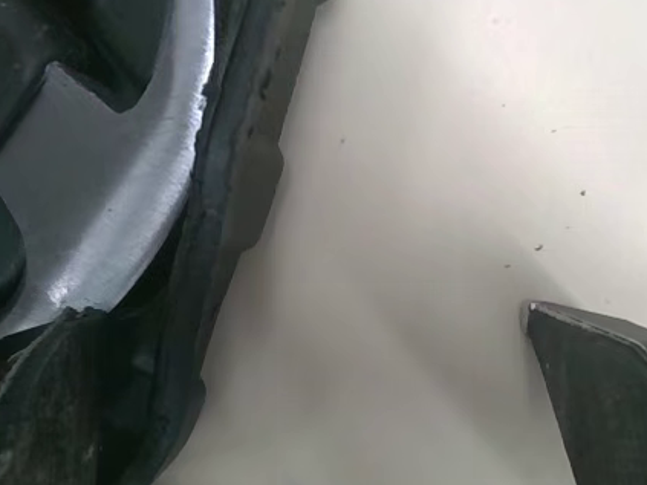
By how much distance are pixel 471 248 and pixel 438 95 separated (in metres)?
0.027

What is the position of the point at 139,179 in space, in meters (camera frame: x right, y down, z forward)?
(-0.028, -0.010, 0.089)

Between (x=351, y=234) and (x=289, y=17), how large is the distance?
0.039 metres

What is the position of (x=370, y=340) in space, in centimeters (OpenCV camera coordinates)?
(0.8, 1.7, 10.6)

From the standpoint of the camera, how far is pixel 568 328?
8.8 cm

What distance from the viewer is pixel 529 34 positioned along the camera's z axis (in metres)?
0.101

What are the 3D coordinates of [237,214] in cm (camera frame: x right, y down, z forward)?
(-1.3, -0.4, 8.7)

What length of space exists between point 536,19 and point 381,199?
0.039 meters

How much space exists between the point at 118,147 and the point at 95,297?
0.96 inches

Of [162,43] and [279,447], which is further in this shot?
[279,447]

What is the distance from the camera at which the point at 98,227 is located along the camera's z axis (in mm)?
92

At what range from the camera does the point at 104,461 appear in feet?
0.301

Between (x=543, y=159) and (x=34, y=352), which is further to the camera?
(x=543, y=159)

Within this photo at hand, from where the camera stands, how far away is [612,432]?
0.079 meters

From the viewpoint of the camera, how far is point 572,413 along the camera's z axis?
0.292ft

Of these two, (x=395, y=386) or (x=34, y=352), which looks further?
(x=395, y=386)

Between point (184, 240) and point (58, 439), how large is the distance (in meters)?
0.032

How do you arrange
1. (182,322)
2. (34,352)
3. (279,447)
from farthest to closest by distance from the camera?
(279,447) > (182,322) > (34,352)

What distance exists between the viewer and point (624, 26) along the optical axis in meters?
0.098

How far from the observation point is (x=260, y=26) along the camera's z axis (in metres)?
0.082

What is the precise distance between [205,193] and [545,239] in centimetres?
5.6

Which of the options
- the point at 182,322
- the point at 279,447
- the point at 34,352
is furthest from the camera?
the point at 279,447

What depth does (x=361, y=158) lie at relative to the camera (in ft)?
0.350
